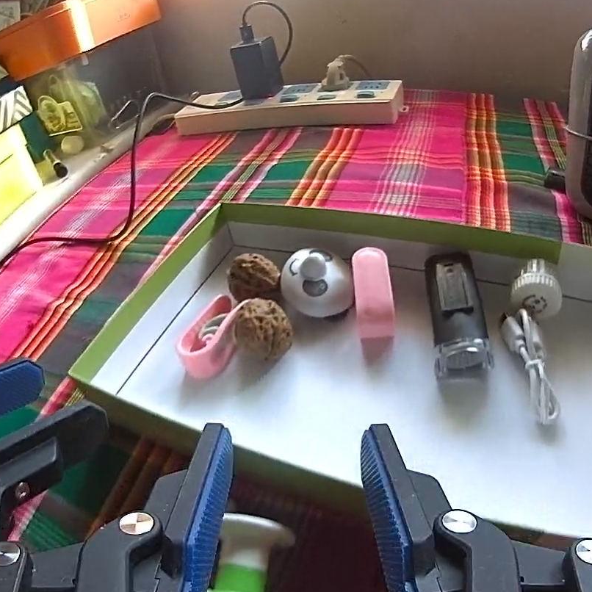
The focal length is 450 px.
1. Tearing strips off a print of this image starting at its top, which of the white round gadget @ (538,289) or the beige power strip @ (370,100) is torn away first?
The beige power strip
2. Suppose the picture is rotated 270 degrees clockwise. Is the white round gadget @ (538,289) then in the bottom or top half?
Top
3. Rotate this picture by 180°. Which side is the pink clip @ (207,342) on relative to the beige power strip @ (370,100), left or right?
Right
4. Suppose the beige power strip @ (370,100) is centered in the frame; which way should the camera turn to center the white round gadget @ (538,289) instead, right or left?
Right
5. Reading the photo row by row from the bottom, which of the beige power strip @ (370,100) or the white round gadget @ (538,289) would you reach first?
The white round gadget
